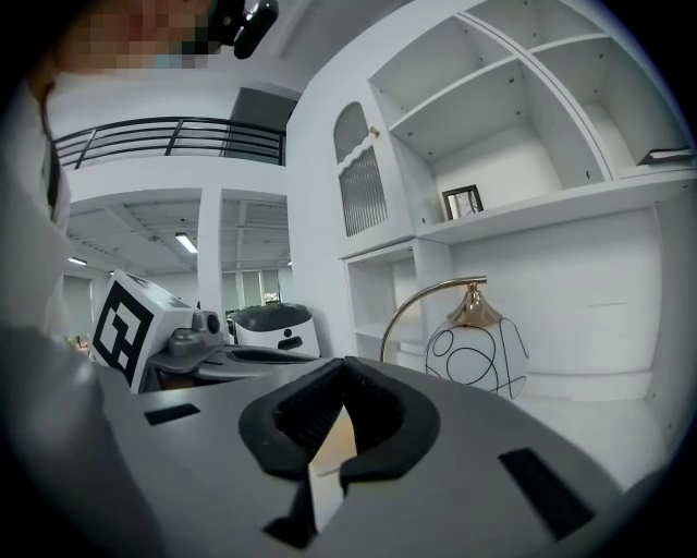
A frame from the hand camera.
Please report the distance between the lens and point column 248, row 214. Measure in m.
2.333 m

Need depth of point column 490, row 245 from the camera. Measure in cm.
40.0 cm

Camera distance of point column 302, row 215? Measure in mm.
1514 mm

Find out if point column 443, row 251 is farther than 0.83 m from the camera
no

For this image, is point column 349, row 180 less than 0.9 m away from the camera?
yes

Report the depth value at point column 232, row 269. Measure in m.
3.955 m

